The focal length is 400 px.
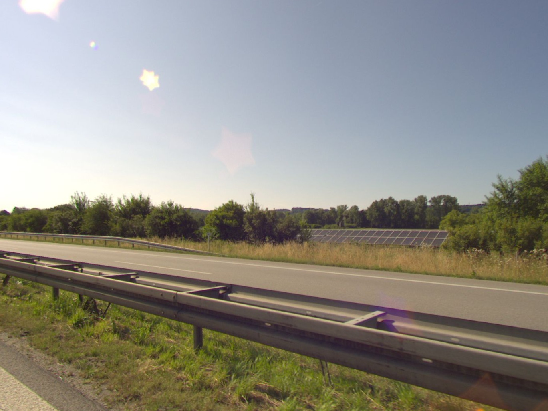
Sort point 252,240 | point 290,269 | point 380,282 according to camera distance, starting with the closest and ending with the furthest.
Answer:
point 380,282, point 290,269, point 252,240

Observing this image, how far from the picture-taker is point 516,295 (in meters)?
9.62

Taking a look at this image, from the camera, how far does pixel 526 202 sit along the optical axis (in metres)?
69.3

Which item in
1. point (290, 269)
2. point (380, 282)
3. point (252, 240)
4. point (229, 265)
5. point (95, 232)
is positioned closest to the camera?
point (380, 282)

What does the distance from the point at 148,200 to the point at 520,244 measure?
41860 millimetres

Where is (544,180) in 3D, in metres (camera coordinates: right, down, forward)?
(44.09, -4.01, 66.61)

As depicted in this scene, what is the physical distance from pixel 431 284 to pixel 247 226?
22076 millimetres

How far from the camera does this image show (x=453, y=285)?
11.4 m

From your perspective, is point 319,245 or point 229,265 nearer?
point 229,265

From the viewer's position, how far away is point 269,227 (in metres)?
31.9

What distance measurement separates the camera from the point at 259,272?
13637 mm

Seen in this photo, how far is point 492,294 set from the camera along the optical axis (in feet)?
31.3

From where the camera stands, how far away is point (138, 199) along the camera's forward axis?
1988 inches

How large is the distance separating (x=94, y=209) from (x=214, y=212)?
74.4ft

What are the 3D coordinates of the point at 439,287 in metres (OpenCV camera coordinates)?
(4.51, 2.17, 11.01)

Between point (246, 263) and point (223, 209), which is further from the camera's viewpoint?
point (223, 209)

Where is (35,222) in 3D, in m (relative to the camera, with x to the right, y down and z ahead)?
(-38.18, 2.67, 62.85)

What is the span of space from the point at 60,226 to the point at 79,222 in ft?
10.6

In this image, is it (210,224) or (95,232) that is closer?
(210,224)

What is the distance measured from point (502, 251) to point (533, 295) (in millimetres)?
14040

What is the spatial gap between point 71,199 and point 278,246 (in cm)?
3860

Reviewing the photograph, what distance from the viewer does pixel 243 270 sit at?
46.6ft

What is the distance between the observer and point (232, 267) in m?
15.6
